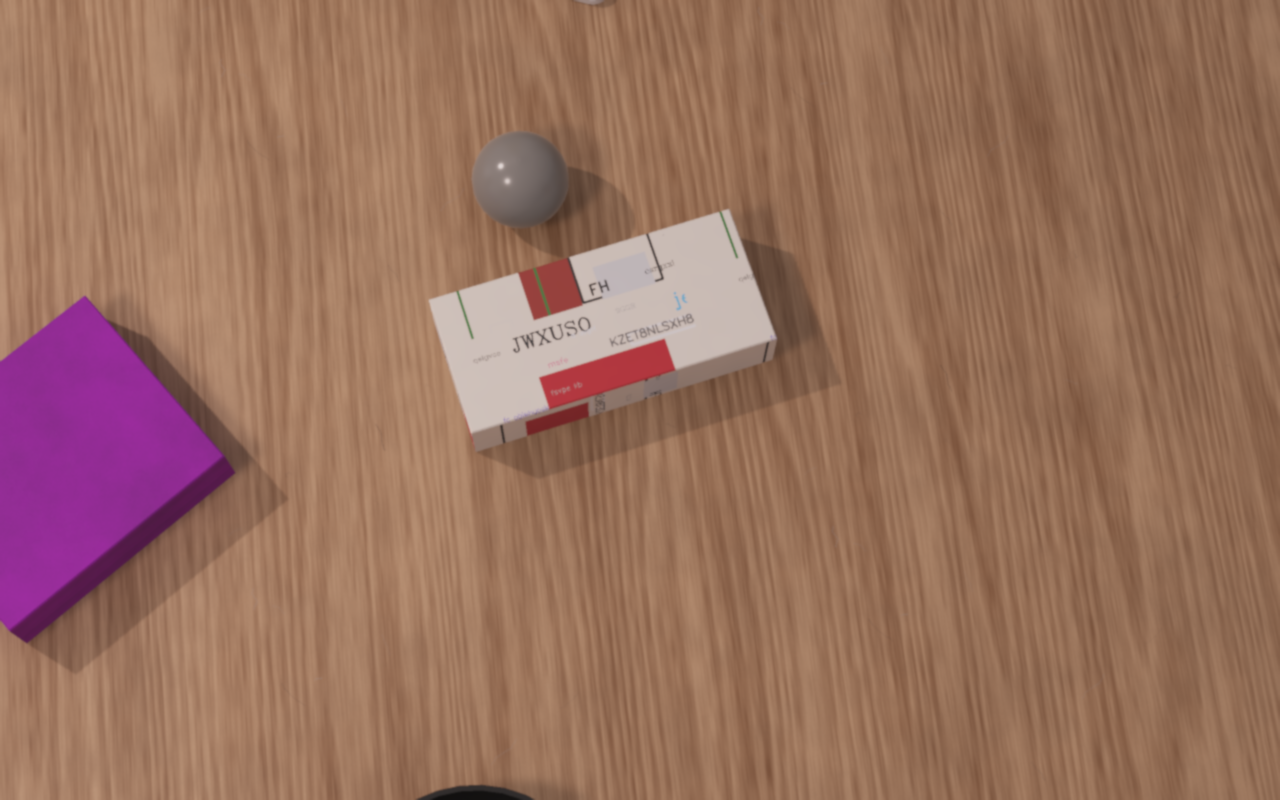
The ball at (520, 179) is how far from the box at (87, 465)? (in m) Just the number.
0.29

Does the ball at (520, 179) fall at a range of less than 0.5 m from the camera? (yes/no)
no

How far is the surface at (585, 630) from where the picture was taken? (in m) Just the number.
1.19

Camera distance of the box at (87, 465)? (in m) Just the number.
1.18

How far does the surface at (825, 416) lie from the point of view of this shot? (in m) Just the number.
1.23

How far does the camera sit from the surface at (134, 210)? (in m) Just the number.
1.26

